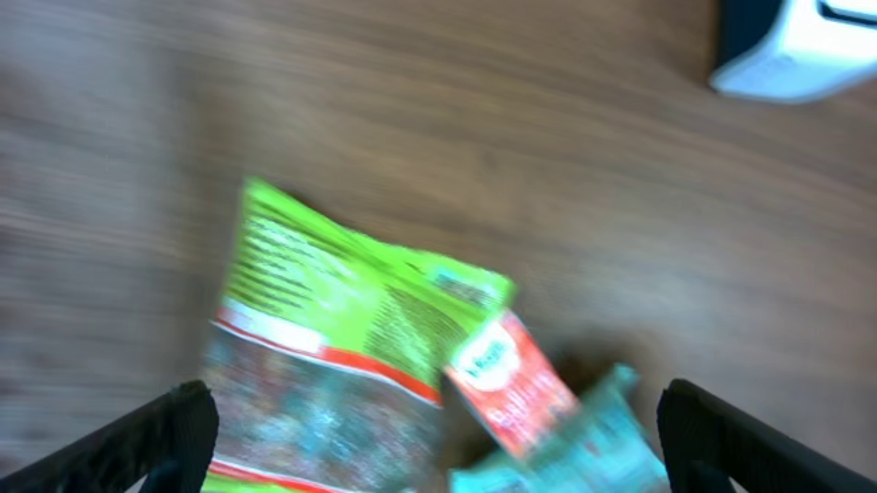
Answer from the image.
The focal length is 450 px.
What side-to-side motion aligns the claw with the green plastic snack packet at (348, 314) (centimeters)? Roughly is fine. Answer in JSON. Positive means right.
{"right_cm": -4}
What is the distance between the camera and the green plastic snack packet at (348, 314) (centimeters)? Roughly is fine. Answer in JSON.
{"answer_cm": 21}
